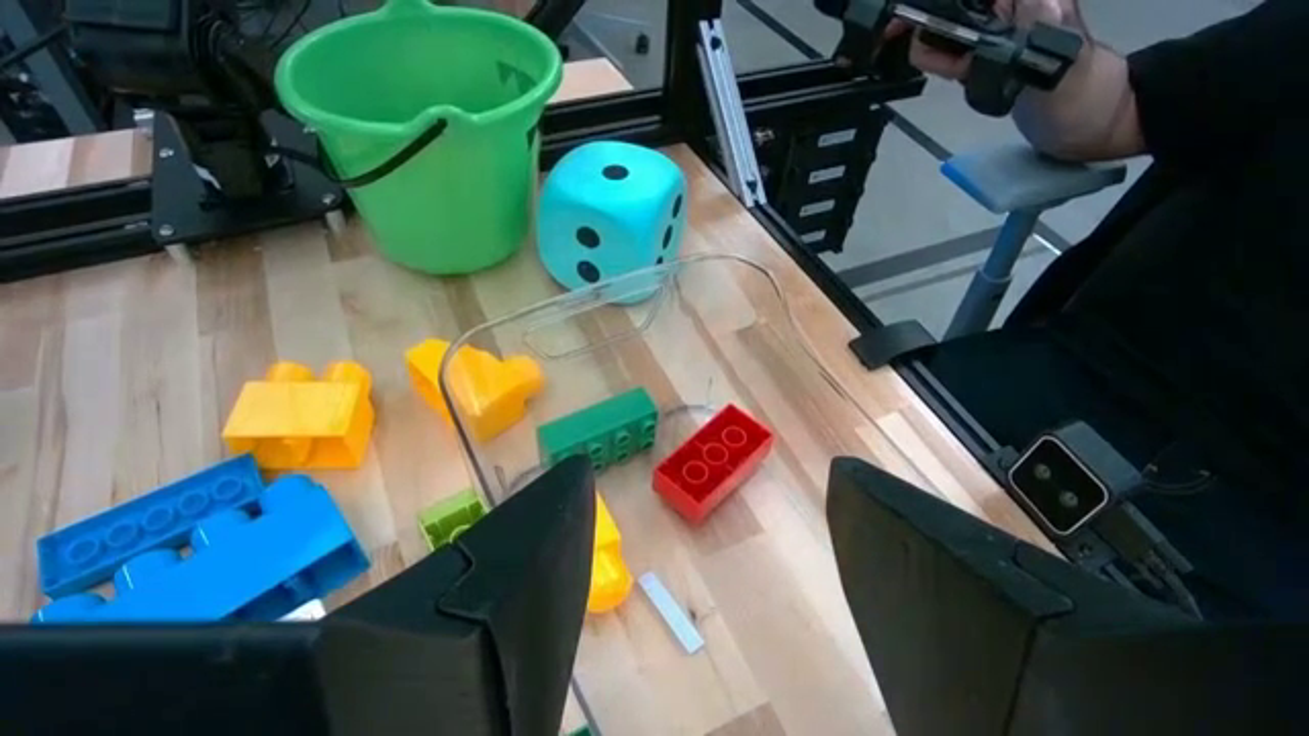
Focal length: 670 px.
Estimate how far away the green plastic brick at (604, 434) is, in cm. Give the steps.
Physical span ≈ 6.5 cm
Edges: (543, 459), (657, 413)
Span in pixels = √((657 - 543)² + (459 - 413)²) = 123 px
Depth = focal length × physical span / span in pixels = 670 × 6.5 / 123 = 35.4 cm
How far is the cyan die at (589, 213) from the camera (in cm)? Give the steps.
Physical span ≈ 9.9 cm
Edges: (538, 229), (683, 186)
Span in pixels = √((683 - 538)² + (229 - 186)²) = 151 px
Depth = focal length × physical span / span in pixels = 670 × 9.9 / 151 = 43.9 cm
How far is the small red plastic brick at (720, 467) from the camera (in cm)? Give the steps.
Physical span ≈ 3.6 cm
Edges: (691, 437), (737, 486)
Span in pixels = √((737 - 691)² + (486 - 437)²) = 67 px
Depth = focal length × physical span / span in pixels = 670 × 3.6 / 67 = 36.0 cm
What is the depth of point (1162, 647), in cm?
4.5
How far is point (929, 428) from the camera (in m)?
0.409
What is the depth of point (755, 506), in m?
0.366
